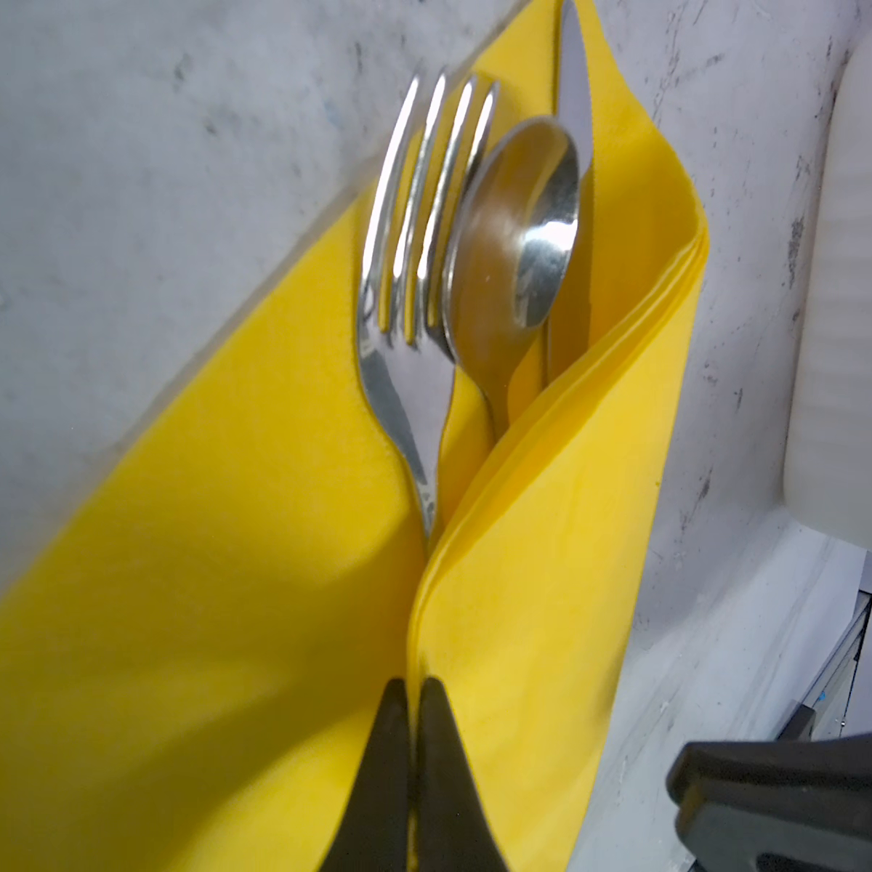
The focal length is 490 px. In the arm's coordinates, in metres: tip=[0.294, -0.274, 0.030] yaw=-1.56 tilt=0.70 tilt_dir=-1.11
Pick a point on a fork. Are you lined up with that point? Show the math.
Fork: at (402, 352)
Going straight down, the gripper lands at: (377, 679)
Gap right in the image ≈ 0.005 m
Gap up in the image ≈ 0.064 m
Image right, in the arm's axes = (cos(yaw), sin(yaw)) = (cos(-1.56), sin(-1.56)) = (0.011, -1.000)
Image up, in the arm's axes = (-sin(yaw), cos(yaw)) = (1.000, 0.011)
Move = gap right × image right + gap up × image up = 0.005 × (0.011, -1.000) + 0.064 × (1.000, 0.011) = (0.064, -0.004) m
Goal = tip + move = (0.294, -0.274) + (0.064, -0.004) = (0.358, -0.278) m
Distance to move = √(0.064² + (-0.004)²) = 0.064 m
Lined up (within 0.02 m)? 0.064 ≥ 0.02, so no
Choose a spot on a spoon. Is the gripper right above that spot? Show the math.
Spoon: at (519, 213)
Going straight down, the gripper lands at: (377, 679)
Gap right in the image ≈ 0.019 m
Gap up in the image ≈ 0.086 m
Image right, in the arm's axes = (cos(yaw), sin(yaw)) = (cos(-1.56), sin(-1.56)) = (0.011, -1.000)
Image up, in the arm's axes = (-sin(yaw), cos(yaw)) = (1.000, 0.011)
Move = gap right × image right + gap up × image up = 0.019 × (0.011, -1.000) + 0.086 × (1.000, 0.011) = (0.086, -0.018) m
Goal = tip + move = (0.294, -0.274) + (0.086, -0.018) = (0.380, -0.292) m
Distance to move = √(0.086² + (-0.018)²) = 0.088 m
Lined up (within 0.02 m)? 0.088 ≥ 0.02, so no
